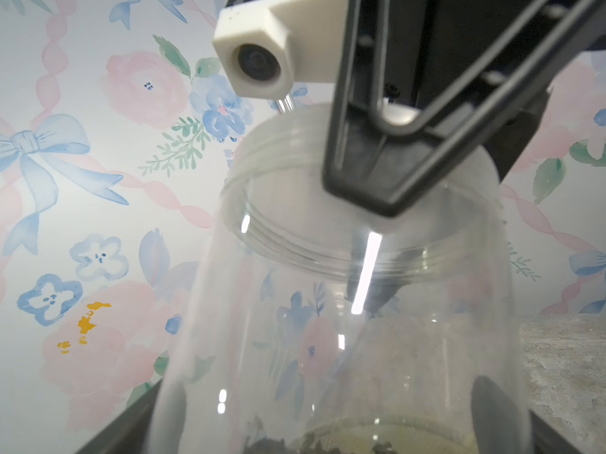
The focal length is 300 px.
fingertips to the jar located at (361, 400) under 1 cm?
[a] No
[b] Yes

a

